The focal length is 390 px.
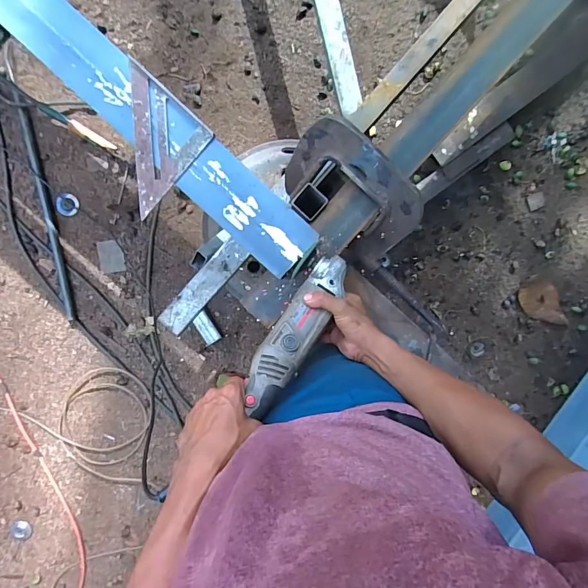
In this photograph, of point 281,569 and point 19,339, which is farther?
point 19,339

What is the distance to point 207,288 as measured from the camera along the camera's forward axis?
85.3cm

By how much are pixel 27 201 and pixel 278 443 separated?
1.361 metres

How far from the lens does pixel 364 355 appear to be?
1.815 ft

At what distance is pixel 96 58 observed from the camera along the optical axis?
62.0cm

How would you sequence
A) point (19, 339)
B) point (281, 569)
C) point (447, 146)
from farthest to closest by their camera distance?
point (19, 339), point (447, 146), point (281, 569)

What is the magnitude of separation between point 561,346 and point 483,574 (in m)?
1.426

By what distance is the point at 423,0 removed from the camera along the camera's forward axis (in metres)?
1.290

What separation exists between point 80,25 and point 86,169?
78.3 centimetres

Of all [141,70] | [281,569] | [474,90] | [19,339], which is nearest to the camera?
[281,569]

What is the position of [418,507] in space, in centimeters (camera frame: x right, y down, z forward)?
(8.4, 14.5, 26.7)

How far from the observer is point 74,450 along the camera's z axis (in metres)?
1.400

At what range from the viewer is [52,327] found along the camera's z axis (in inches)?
53.52

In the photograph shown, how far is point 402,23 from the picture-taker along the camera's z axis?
1289 millimetres

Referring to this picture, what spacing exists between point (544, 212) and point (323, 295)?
1.137 metres

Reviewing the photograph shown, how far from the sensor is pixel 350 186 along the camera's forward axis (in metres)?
0.720

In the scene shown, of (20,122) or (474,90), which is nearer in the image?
(474,90)

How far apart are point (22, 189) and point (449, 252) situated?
1444 mm

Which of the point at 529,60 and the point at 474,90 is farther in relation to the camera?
the point at 529,60

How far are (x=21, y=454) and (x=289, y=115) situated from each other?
1.505 meters

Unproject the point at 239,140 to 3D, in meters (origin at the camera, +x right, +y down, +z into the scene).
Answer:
(-0.182, -0.509, 1.301)

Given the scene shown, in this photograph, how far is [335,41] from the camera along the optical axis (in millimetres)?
1009

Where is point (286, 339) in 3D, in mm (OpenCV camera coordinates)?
(-10, 62, 541)
